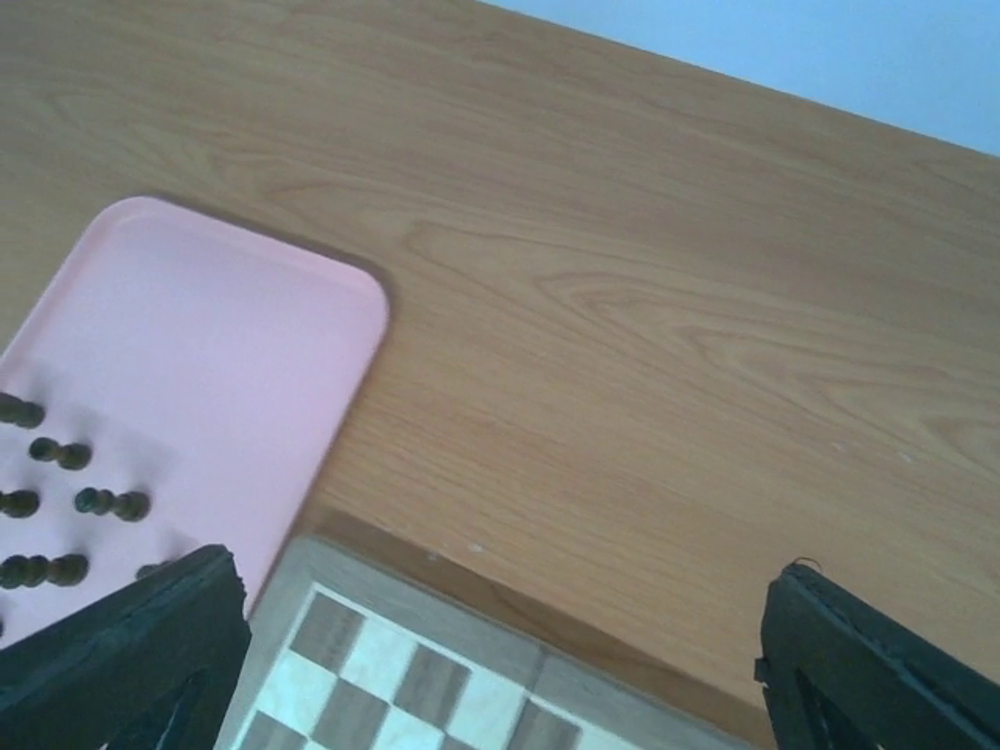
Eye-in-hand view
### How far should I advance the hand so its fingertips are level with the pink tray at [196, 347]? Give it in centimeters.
28.0 centimeters in the pointing direction.

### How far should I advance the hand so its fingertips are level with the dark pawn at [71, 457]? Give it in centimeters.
22.3 centimeters in the pointing direction.

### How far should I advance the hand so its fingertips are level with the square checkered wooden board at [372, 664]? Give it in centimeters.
13.7 centimeters in the pointing direction.

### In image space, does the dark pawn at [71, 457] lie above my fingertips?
Yes.

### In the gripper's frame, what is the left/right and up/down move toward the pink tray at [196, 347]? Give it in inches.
The alignment correction needed for the pink tray at [196, 347] in gripper coordinates is 7.8 inches left and 3.2 inches down.

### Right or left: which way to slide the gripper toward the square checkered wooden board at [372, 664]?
Left!

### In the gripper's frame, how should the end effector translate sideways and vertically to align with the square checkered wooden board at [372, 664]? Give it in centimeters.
The gripper should go 6.7 centimeters left and 19.0 centimeters down.

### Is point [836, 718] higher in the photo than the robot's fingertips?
No.

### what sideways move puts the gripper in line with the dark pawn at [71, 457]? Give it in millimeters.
Close to 257 millimeters left.

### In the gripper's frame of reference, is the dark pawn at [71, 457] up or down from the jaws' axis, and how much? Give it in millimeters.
For the arm to point straight at the dark pawn at [71, 457], its up/down shift in gripper coordinates is 126 millimeters down.

